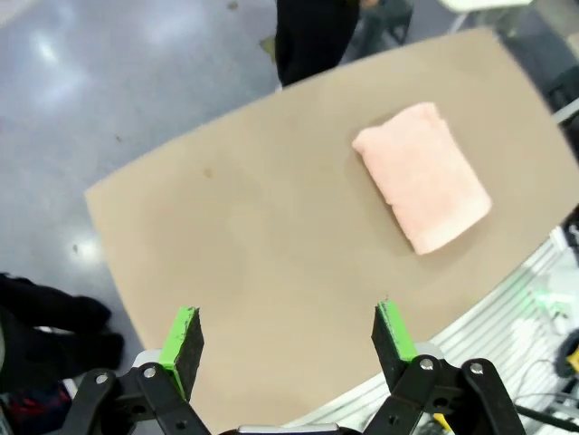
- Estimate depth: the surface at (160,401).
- approximately 8.3 centimetres
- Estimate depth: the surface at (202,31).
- approximately 171.2 centimetres
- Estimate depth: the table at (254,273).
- approximately 59.0 centimetres
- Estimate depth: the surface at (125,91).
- approximately 160.4 centimetres
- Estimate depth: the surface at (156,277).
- approximately 57.6 centimetres
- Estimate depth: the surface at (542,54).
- approximately 191.7 centimetres
